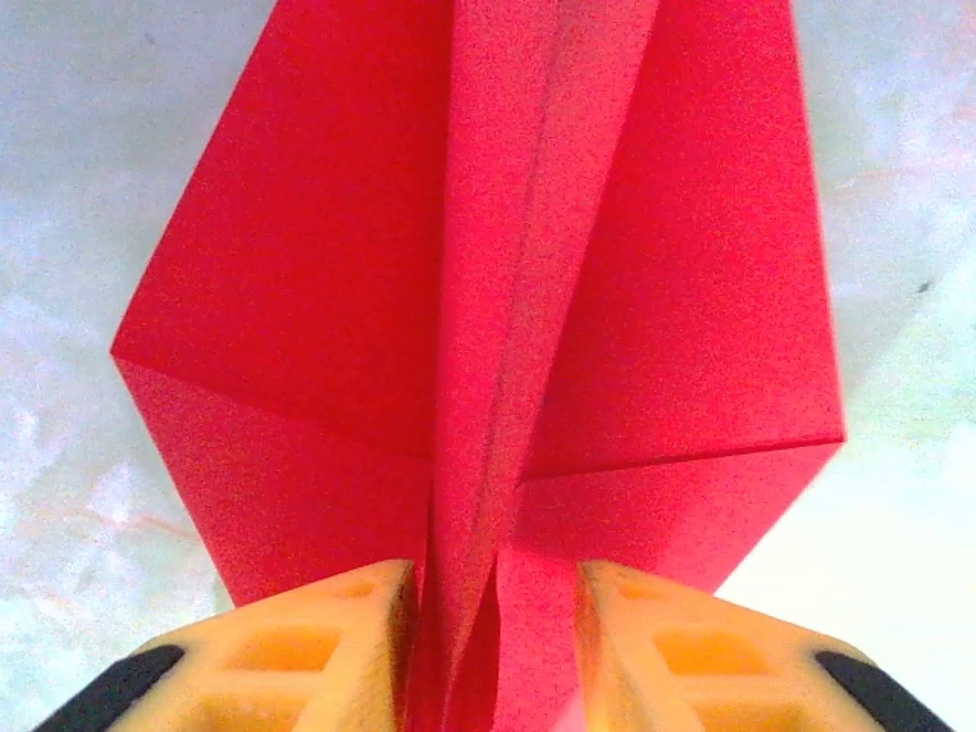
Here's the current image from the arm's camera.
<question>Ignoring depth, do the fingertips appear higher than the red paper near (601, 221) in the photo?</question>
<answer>no</answer>
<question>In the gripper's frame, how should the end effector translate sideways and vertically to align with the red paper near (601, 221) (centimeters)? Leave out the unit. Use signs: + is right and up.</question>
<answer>[+1.7, +4.5]</answer>
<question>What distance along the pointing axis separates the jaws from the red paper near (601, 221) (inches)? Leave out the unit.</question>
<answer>1.1</answer>
